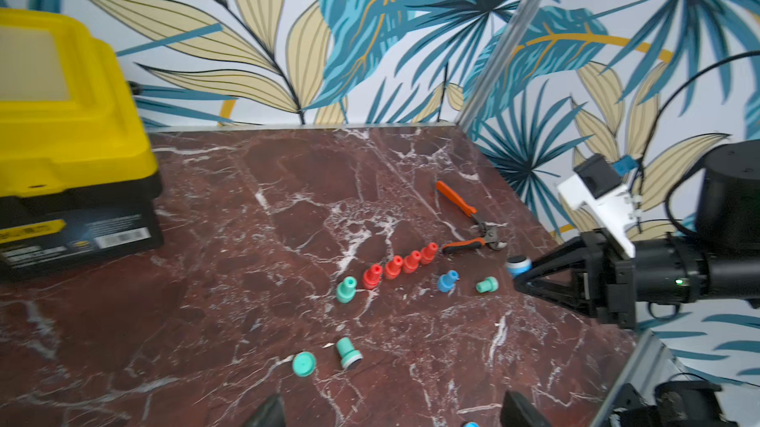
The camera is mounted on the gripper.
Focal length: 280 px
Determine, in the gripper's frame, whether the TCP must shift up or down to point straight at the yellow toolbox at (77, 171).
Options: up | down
up
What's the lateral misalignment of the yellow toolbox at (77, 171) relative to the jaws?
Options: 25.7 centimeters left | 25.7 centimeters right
25.7 centimeters left
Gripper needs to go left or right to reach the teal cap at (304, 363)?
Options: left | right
left
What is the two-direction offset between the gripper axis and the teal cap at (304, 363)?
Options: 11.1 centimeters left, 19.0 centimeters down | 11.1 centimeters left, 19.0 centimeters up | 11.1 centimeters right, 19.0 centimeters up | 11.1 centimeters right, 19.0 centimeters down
11.1 centimeters left, 19.0 centimeters down
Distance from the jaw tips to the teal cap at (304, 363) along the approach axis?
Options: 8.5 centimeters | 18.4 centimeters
18.4 centimeters
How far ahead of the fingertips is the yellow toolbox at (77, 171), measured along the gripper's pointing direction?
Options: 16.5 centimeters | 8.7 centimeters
16.5 centimeters
